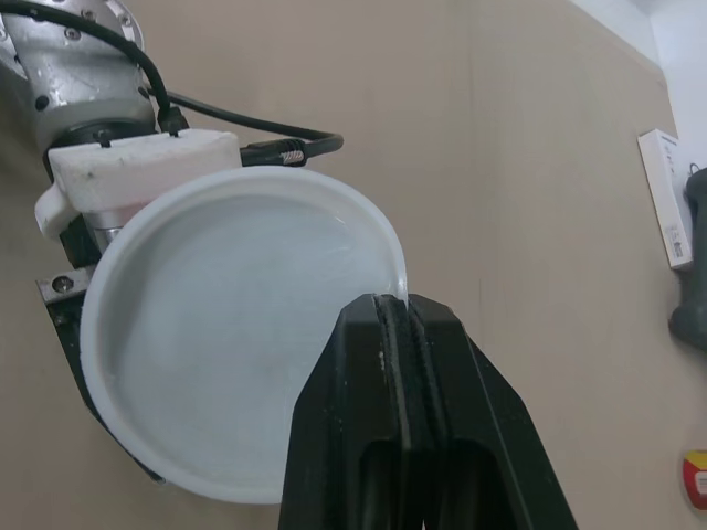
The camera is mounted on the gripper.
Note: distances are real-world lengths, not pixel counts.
[INFO] Distance (the spot at pixel (264, 496), the spot at pixel (674, 133)): 0.74 m
[INFO] larger camera distance the spot at pixel (482, 184) or the spot at pixel (674, 133): the spot at pixel (674, 133)
[INFO] point-to-point distance the spot at pixel (482, 184)–the spot at pixel (156, 436): 0.34 m
[INFO] the spot at pixel (418, 338) distance from viewpoint: 0.07 m
[INFO] viewer distance to the spot at pixel (241, 215): 0.10 m
[INFO] Euclidean the spot at pixel (418, 338)–the spot at pixel (687, 481): 0.46 m
[INFO] nearest pick (the spot at pixel (264, 496), the spot at pixel (687, 481)): the spot at pixel (264, 496)
[INFO] camera depth of the spot at pixel (156, 436): 0.09 m
